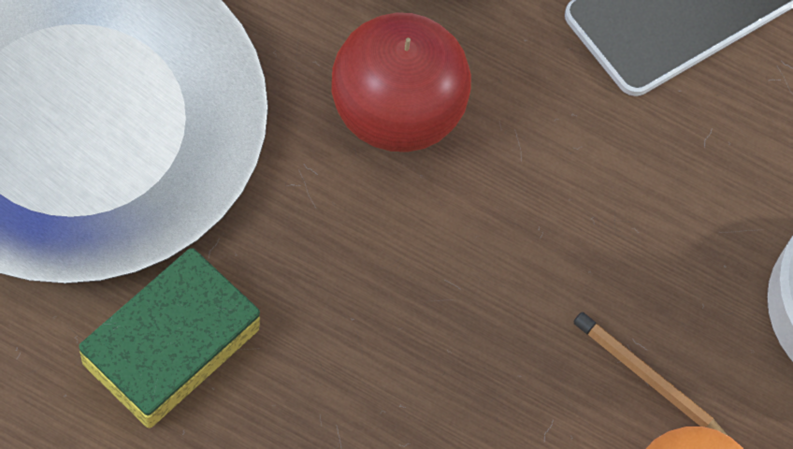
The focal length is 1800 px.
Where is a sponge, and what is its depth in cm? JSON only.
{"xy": [169, 337], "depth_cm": 100.2}
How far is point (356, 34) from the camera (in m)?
1.06
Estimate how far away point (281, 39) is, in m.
1.12
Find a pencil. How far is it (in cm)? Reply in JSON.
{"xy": [645, 372], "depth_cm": 103.6}
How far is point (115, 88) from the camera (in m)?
1.09
